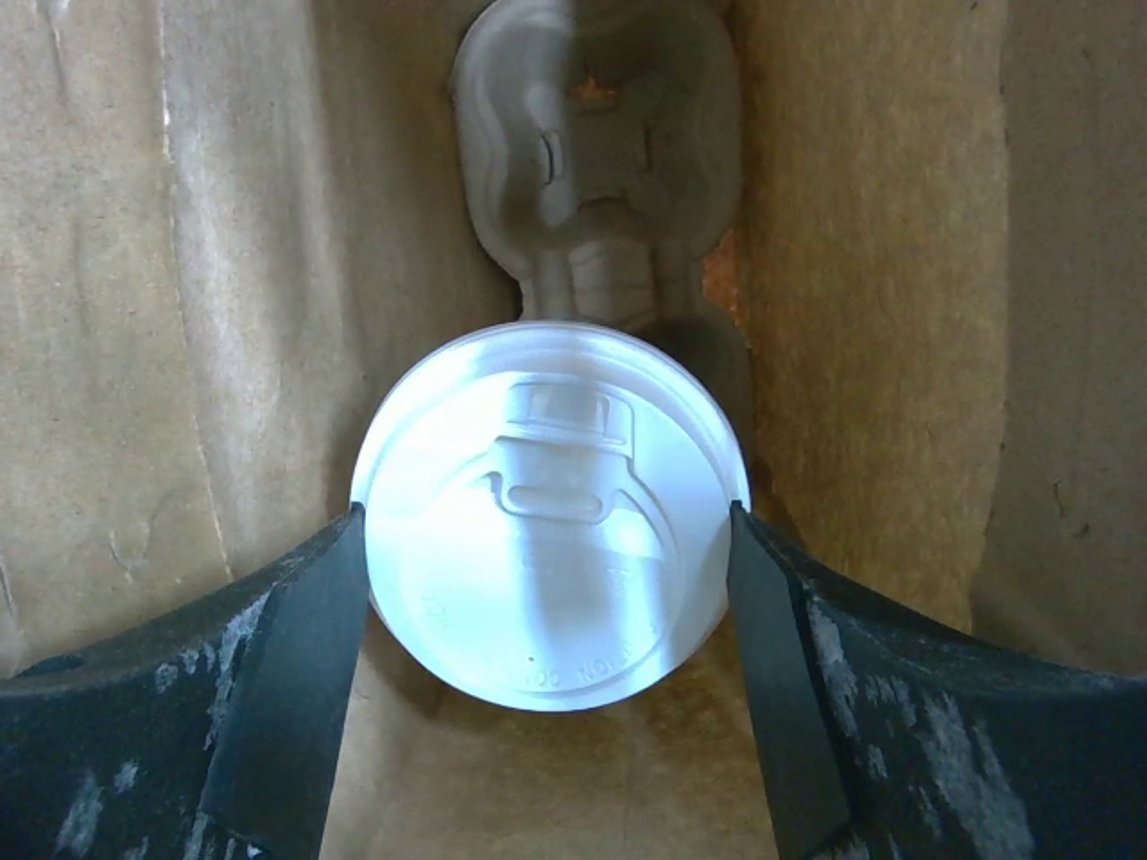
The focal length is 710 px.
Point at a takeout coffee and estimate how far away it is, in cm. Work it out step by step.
Position in the image: (551, 520)
Opposite edges: (503, 704), (588, 324)
Size in the image = √((588 - 503)² + (704 - 324)²) = 389 px
Actual size ≈ 8.3 cm
Depth = focal length · actual size / size in the image = 710 · 8.3 / 389 = 15.1 cm
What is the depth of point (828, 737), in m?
0.081
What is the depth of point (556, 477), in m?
0.143
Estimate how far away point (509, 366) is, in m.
0.138
